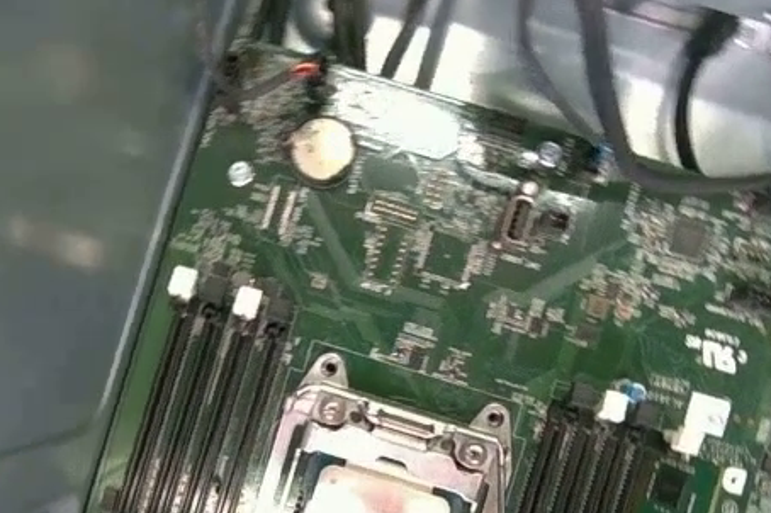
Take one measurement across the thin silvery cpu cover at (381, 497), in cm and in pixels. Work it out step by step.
Actual span ~ 8.0 cm
Endpoints: (256, 494), (507, 501)
Apparent span = sqrt((507 - 256)**2 + (501 - 494)**2) = 251 px
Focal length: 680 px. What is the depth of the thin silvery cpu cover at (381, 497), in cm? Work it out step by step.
Depth = focal length * actual span / apparent span = 680 * 8.0 / 251 = 21.7 cm
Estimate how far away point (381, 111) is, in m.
0.220
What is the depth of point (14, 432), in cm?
15.9
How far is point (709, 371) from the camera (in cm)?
21.8
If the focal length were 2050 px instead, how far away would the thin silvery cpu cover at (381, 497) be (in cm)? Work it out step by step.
Depth = focal length * actual span / apparent span = 2050 * 8.0 / 251 = 65.3 cm
